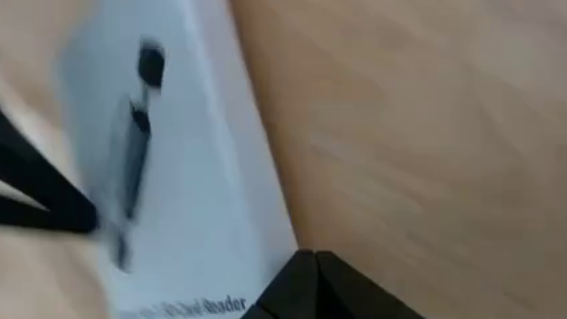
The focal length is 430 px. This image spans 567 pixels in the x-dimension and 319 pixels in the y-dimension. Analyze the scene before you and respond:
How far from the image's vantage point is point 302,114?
0.416 feet

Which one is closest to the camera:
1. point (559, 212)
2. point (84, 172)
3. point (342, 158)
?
point (559, 212)

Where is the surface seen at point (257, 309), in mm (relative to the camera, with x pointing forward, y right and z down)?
(71, -4, 25)

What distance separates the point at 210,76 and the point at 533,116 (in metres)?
0.078

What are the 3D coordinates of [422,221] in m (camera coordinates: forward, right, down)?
(0.108, 0.035, 0.015)

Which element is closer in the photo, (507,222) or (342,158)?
(507,222)

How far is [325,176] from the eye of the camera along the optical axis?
123mm

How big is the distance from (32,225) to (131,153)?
38 mm

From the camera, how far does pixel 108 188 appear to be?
15.0 cm

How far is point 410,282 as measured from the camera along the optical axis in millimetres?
110

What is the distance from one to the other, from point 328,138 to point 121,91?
0.070m

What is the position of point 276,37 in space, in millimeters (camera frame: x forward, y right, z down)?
(131, -2, -36)

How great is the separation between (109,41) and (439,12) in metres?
0.102

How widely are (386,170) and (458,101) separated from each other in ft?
0.078

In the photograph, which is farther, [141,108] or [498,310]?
[141,108]

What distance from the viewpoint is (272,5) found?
13.2 centimetres

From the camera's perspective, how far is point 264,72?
0.441 ft

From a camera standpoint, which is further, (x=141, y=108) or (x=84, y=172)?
(x=84, y=172)

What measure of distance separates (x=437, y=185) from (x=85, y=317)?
0.593 ft

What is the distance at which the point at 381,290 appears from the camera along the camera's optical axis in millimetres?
79

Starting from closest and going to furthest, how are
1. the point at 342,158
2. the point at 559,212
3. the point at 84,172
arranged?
1. the point at 559,212
2. the point at 342,158
3. the point at 84,172

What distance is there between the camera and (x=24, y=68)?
0.731ft

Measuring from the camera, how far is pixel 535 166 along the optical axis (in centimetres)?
9.3
